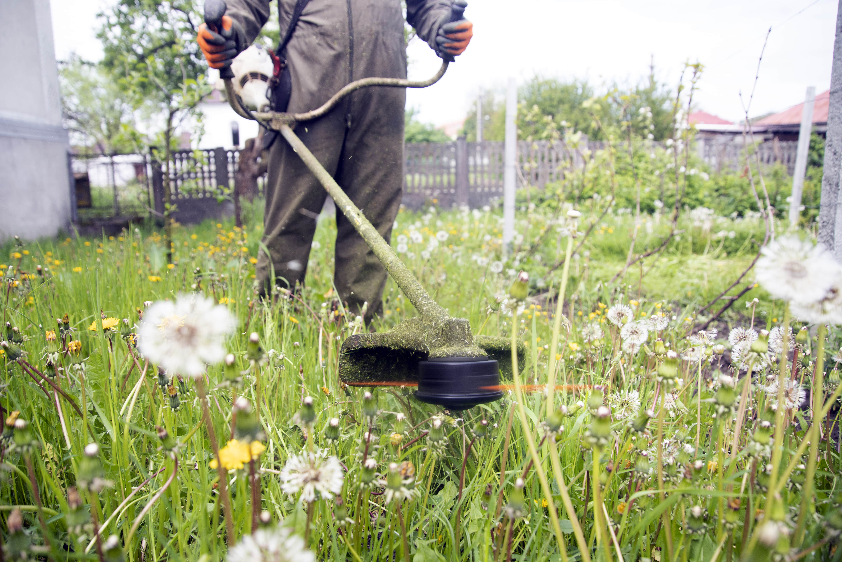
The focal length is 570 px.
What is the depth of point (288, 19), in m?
1.61
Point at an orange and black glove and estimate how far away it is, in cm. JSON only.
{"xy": [221, 43], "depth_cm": 135.3}
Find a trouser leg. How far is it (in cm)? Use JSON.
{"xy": [369, 192], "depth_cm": 171.0}
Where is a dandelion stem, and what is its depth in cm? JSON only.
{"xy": [814, 435], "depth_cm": 60.5}
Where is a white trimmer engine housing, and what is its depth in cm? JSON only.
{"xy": [252, 77], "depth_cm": 157.7}
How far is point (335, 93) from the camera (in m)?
1.60
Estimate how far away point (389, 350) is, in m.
1.08
